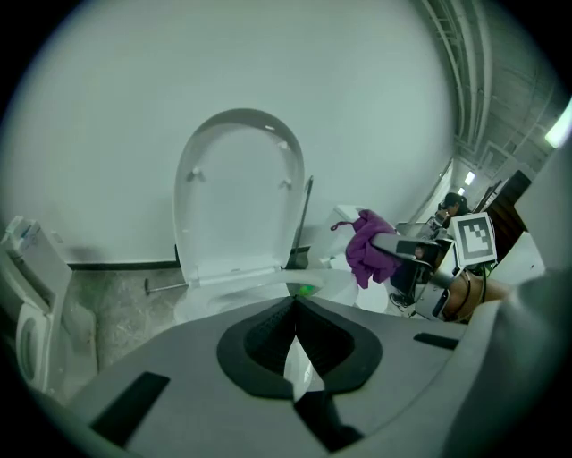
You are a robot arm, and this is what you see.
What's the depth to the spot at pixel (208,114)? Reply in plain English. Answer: 399 millimetres from the camera.
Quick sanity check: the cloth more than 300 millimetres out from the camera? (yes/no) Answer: No
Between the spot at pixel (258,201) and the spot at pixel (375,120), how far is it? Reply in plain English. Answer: I get 982 millimetres.
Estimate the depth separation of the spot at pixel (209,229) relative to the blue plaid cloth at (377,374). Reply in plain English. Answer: I can't spot any blue plaid cloth.
